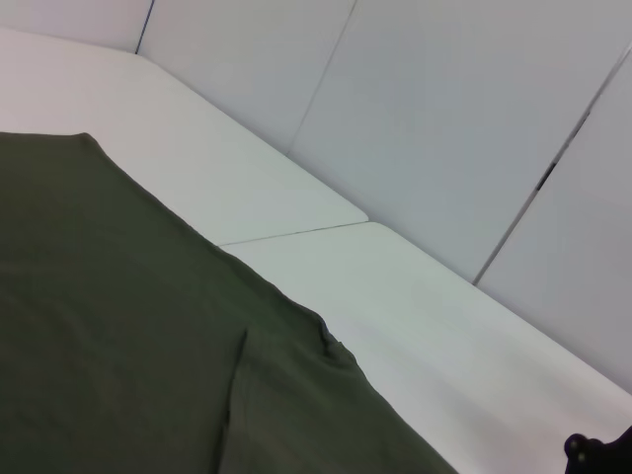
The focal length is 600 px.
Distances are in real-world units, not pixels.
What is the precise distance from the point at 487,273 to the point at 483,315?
0.099 m

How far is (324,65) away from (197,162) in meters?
0.291

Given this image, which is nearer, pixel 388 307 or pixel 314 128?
pixel 388 307

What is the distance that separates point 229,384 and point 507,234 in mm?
545

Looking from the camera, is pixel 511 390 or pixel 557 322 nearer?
pixel 511 390

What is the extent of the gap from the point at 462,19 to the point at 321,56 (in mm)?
233

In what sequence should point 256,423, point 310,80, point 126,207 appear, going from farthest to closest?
point 310,80 > point 126,207 > point 256,423

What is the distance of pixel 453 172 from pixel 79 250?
56.1 centimetres

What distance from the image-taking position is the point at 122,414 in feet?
1.243

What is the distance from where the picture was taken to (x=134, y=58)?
1.137 m

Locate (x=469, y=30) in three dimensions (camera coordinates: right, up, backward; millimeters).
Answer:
(223, 295, -848)

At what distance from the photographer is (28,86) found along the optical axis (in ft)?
2.593

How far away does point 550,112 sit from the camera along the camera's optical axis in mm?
808

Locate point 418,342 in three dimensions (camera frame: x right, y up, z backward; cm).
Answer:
(11.7, -11.0, -65.2)

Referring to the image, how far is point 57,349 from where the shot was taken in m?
0.405

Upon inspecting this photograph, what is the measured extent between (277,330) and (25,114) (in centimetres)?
42.1

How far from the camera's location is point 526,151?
83.0 cm

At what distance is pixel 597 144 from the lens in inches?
30.82

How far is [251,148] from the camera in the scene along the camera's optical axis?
98.5cm

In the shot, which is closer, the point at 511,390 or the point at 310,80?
the point at 511,390

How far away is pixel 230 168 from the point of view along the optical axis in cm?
86.4

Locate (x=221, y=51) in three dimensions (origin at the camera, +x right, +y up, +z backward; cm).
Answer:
(-15.7, 33.8, -107.9)

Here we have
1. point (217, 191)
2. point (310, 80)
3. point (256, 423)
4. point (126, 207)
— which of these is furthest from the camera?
point (310, 80)
